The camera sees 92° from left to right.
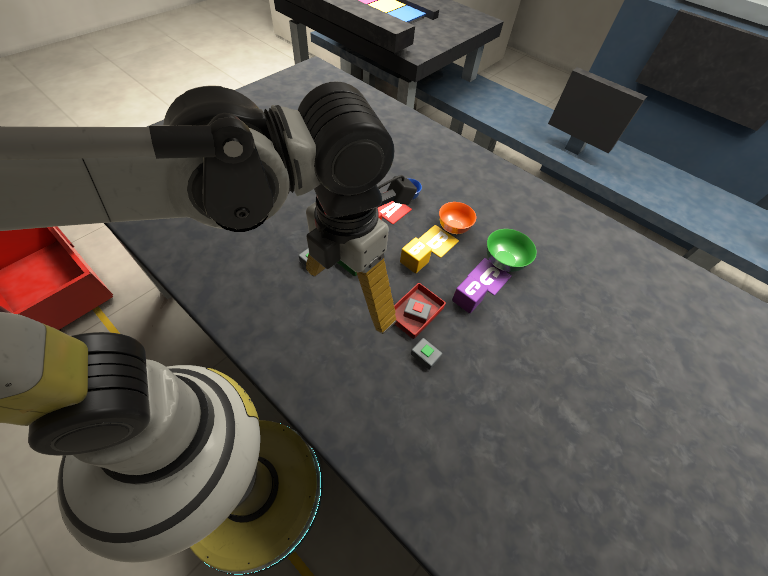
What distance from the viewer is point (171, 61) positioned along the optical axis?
3.24m

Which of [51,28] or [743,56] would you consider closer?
[743,56]

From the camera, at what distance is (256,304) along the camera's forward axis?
1029 mm

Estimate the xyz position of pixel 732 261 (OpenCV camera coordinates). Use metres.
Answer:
(1.621, -0.123, 1.720)

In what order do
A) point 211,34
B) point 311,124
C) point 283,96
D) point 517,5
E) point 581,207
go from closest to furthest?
point 311,124 < point 581,207 < point 283,96 < point 517,5 < point 211,34

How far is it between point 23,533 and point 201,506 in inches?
53.92

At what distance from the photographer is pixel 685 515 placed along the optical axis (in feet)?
2.63

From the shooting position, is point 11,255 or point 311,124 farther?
point 11,255

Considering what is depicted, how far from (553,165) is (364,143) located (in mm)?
2053

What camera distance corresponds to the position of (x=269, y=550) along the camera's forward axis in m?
1.15

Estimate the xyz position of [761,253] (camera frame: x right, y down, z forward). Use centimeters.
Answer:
(174.1, -15.9, 170.6)

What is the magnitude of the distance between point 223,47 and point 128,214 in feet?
13.33

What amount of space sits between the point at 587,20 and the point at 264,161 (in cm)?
418.9

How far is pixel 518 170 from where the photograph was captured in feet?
4.68

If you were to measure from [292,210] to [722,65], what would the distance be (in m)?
2.08

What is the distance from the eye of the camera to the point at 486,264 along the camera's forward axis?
3.777 feet

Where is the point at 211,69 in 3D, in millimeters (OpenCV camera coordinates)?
(-1498, -1897, 3211)

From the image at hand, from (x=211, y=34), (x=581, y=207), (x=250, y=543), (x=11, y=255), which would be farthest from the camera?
(x=211, y=34)

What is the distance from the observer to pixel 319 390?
906 mm

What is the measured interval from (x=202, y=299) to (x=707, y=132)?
8.185ft

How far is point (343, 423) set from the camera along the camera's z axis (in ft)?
2.84

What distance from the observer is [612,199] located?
1922mm

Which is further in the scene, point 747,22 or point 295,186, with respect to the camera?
point 747,22
